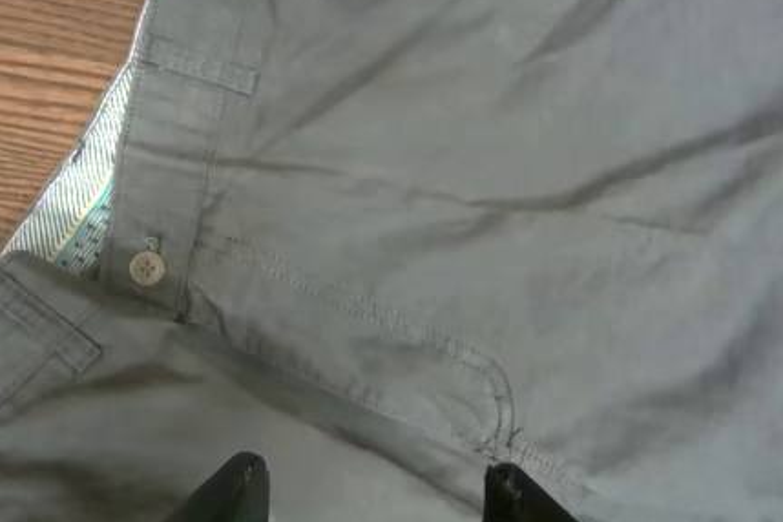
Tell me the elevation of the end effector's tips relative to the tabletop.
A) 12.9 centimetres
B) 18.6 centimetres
B) 18.6 centimetres

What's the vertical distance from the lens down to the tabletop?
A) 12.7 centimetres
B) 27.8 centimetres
B) 27.8 centimetres

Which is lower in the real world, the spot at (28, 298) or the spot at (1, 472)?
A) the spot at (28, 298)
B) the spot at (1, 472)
A) the spot at (28, 298)

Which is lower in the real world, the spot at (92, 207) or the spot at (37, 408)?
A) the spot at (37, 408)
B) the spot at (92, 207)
B) the spot at (92, 207)

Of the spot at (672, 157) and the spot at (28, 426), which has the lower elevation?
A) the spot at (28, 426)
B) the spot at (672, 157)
B) the spot at (672, 157)

